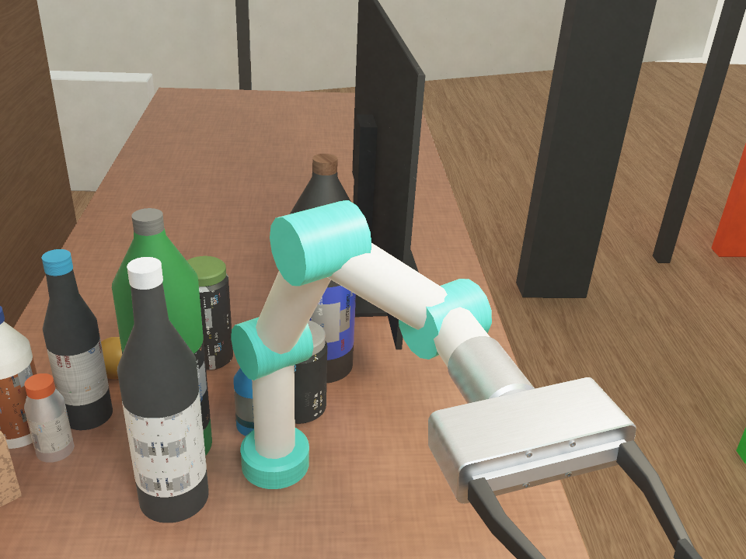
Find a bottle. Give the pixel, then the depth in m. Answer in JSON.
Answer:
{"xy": [74, 346], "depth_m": 0.848}

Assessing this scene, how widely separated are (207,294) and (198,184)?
0.649m

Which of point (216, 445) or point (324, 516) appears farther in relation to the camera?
point (216, 445)

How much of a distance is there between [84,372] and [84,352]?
28mm

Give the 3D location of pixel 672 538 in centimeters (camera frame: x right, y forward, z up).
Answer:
(19.0, 46.9, -16.5)

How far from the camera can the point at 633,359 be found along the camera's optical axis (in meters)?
2.188

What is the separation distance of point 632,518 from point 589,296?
3.113 ft

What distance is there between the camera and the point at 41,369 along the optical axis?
39.60 inches

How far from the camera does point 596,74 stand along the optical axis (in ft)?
6.776

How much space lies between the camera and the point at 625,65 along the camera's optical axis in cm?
205.8

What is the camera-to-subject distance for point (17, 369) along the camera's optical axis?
83.5 centimetres

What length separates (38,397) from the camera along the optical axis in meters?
0.820

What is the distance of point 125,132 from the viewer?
286.1 cm

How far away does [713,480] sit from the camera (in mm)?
1781

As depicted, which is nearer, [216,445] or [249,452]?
[249,452]

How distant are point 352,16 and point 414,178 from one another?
3585 millimetres

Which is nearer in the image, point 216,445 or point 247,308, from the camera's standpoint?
point 216,445

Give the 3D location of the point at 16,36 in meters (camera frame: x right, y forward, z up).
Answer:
(-0.882, 1.827, 0.601)
